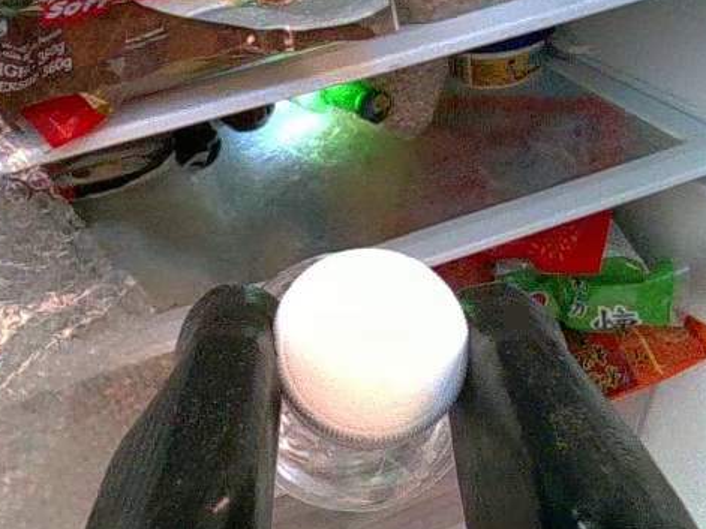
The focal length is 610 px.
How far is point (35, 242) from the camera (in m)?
0.28
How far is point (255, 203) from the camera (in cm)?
53.3
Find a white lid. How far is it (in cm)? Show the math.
Position in the image: (367, 327)
Edge pixels: (361, 249), (383, 443)
Size in the image = sqrt((383 - 361)^2 + (443 - 249)^2) = 195 px
Real size: about 2.7 cm
Distance from the camera = focal length * real size / size in the image = 610 * 2.7 / 195 = 8.4 cm
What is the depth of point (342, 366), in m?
0.08
